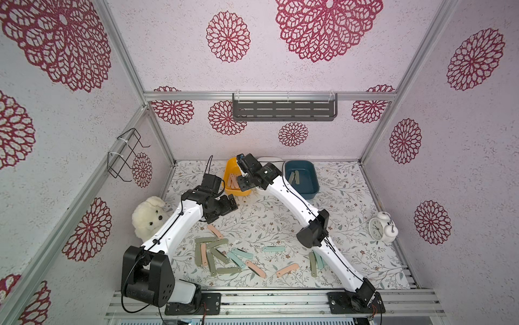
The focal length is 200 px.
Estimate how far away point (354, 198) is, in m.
1.064
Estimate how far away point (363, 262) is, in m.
0.856
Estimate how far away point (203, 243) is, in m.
0.905
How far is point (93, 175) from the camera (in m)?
0.673
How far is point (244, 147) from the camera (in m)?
1.211
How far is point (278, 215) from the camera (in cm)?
99.9
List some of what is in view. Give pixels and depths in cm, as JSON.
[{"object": "dark teal storage box", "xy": [306, 169], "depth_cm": 117.2}]
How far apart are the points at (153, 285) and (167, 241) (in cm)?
9.1
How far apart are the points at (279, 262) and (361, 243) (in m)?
0.383
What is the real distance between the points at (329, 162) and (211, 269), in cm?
88.6
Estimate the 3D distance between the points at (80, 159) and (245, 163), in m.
0.520
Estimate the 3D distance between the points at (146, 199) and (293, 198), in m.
0.594
